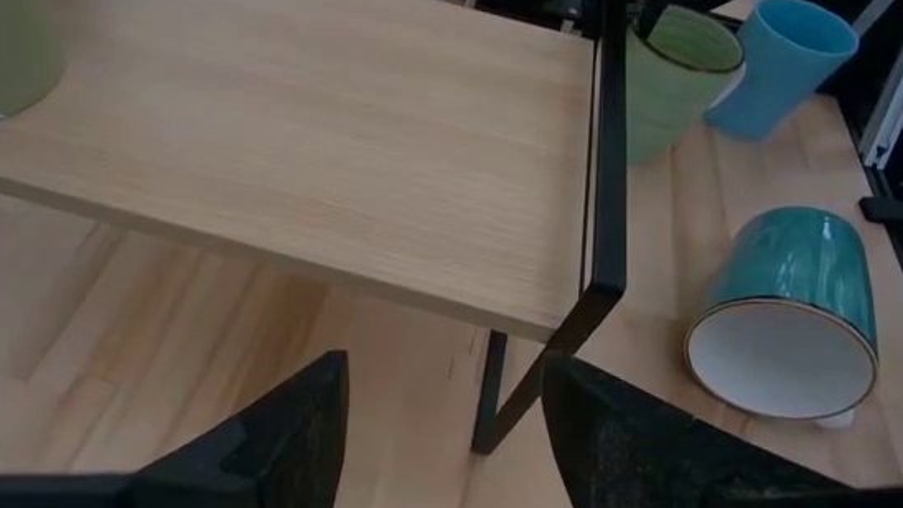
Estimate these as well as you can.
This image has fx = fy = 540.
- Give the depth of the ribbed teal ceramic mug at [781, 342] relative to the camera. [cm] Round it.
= 31
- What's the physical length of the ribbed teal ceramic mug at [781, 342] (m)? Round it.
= 0.14
